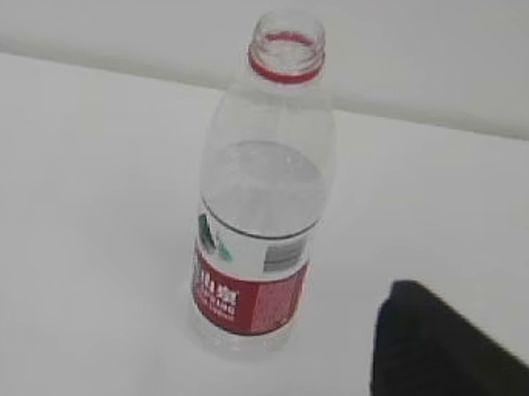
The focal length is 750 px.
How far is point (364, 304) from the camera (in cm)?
47.5
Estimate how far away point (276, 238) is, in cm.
35.5
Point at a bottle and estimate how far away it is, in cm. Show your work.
Pixel: (267, 162)
Edge pixels: (200, 168), (327, 195)
Size in pixels = sqrt((327 - 200)^2 + (195 - 168)^2) = 130 px
True size: about 6.1 cm
Depth = focal length * true size / size in pixels = 750 * 6.1 / 130 = 35.2 cm
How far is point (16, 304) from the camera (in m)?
0.464
